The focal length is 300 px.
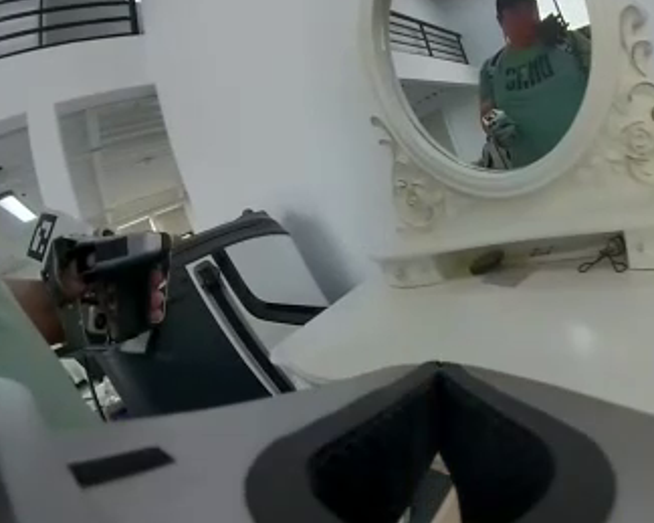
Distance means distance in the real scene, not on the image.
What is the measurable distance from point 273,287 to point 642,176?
0.951 metres

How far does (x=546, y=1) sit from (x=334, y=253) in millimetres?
956

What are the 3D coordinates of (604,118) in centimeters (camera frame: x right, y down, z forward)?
(44.3, -23.5, 32.6)

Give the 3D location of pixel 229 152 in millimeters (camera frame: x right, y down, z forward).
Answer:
(-487, -501, 1465)

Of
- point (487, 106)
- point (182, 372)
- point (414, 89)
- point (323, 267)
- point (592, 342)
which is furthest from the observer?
point (323, 267)

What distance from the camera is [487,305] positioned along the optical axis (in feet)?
1.596

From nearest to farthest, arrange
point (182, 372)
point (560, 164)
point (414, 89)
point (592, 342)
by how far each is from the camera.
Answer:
point (592, 342) → point (560, 164) → point (414, 89) → point (182, 372)

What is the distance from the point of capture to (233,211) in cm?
168.0

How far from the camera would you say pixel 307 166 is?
3.334 feet

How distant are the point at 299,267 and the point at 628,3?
1.070 metres

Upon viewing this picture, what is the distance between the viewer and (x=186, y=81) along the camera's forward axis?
1.640 m

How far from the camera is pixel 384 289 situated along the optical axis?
2.595 feet

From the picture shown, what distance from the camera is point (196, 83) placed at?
1.527 meters

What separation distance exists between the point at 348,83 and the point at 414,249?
47.0 centimetres

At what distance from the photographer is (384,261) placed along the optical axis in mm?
730

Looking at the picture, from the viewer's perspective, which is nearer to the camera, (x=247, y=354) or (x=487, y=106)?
(x=487, y=106)

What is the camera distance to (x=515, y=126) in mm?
482

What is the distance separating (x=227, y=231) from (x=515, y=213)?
2.572 feet

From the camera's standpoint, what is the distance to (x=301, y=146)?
0.997m

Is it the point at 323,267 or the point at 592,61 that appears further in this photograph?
the point at 323,267

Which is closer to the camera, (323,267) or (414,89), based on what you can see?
(414,89)

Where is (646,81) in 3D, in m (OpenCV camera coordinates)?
(0.476, -0.278, 0.246)

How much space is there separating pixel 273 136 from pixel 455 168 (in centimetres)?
74.5
